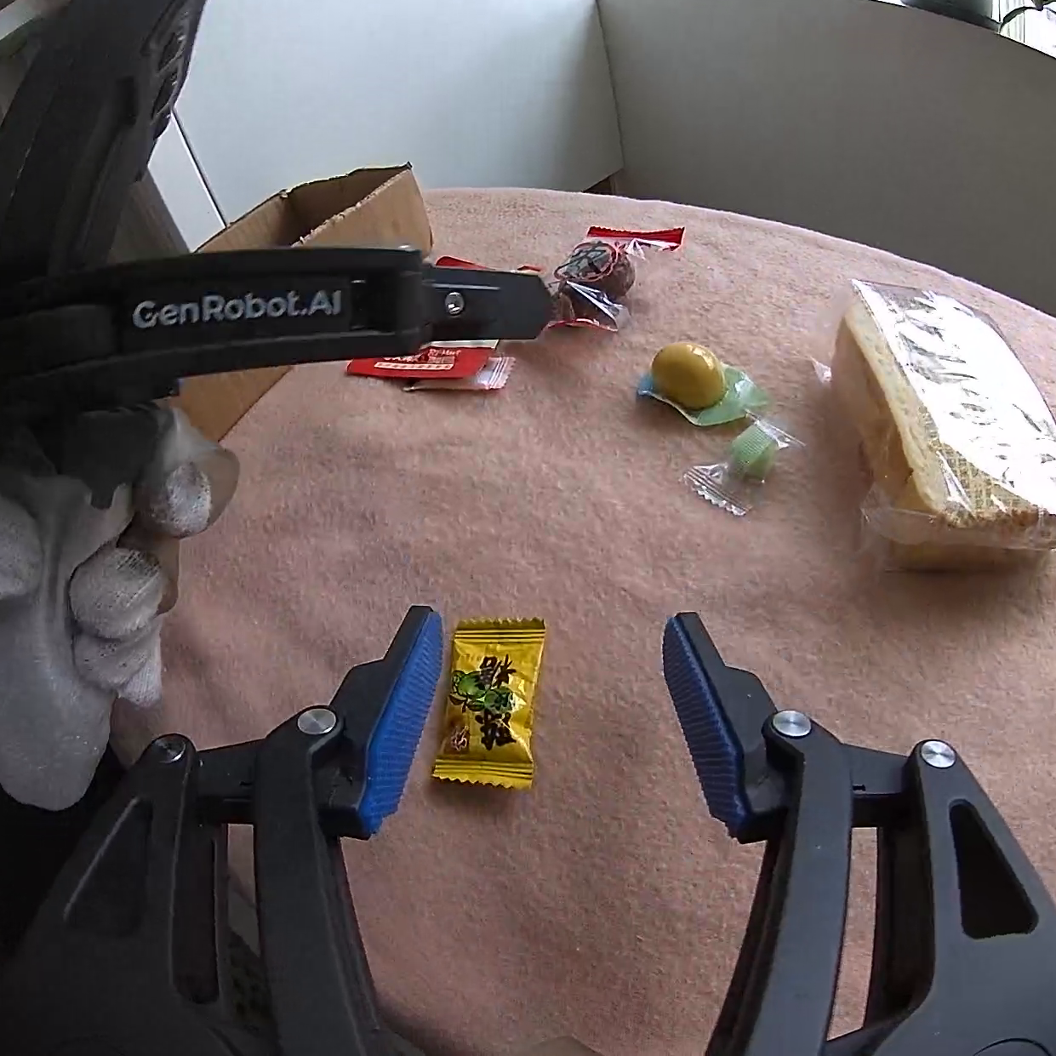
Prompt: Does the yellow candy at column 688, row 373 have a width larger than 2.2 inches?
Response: no

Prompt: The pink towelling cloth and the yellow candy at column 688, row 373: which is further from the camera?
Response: the yellow candy

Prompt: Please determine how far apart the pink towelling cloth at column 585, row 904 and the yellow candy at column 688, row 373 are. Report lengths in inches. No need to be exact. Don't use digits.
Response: seven inches

